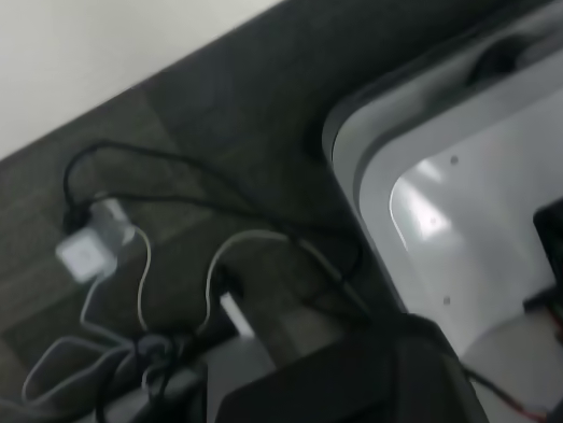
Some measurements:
Operator: How far is the grey-white equipment housing seen at (486,205) from me, looking through this camera, in inches? Round it. Write numbers in words.
Robot: Seventeen inches
Operator: Does the camera see the spot at pixel (152,11) from a shorter distance than the spot at pixel (12,224)?
Robot: Yes
Operator: What is the depth value of the spot at pixel (112,312), in inches? Round it. Write numbers in words.
Robot: Forty-six inches
Operator: Which is nearer in depth, the spot at pixel (25,68) or the spot at pixel (257,283)?
Robot: The spot at pixel (25,68)
Operator: Please verify whether the lens is less than 8.7 inches from the spot at pixel (36,10).
Robot: No
Operator: Find out if the spot at pixel (199,129) is farther than 100 inches from the camera
Robot: No
Operator: How much distance lies between the grey-white equipment housing seen at (486,205) and the spot at pixel (12,224), point to point, in inches? Round it. Write numbers in words.
Robot: Thirty-seven inches
Operator: How far would I have to move to get from the spot at pixel (25,68) to the spot at pixel (112,312) in a straight line, in inches? Round it. Write numbers in words.
Robot: Thirty-four inches
